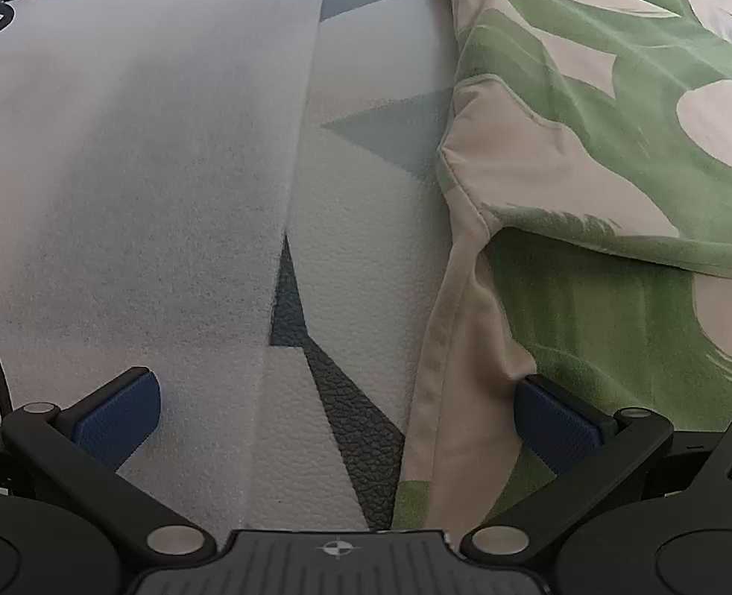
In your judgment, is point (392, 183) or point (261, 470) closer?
point (261, 470)

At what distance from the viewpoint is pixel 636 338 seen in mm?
163

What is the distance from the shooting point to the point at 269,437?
0.479ft

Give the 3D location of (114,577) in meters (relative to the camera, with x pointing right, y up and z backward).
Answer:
(-0.028, -0.033, -0.053)

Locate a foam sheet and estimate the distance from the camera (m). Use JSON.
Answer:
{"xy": [111, 171], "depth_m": 0.182}

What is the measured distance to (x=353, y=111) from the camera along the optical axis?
0.20 meters

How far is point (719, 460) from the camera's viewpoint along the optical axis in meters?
0.07

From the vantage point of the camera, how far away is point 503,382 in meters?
0.15

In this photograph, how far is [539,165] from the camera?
185 millimetres

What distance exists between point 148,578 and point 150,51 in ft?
0.74

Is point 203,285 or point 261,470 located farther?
point 203,285

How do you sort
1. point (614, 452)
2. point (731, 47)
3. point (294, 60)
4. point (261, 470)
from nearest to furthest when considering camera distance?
point (614, 452), point (261, 470), point (294, 60), point (731, 47)

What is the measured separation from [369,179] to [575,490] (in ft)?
0.45

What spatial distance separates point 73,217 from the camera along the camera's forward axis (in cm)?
17.2

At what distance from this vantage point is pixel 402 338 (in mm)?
163

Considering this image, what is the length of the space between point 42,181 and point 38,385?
0.265ft

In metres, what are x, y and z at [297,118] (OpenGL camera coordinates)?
(-0.025, 0.067, -0.199)

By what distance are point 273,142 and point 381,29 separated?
0.08 metres
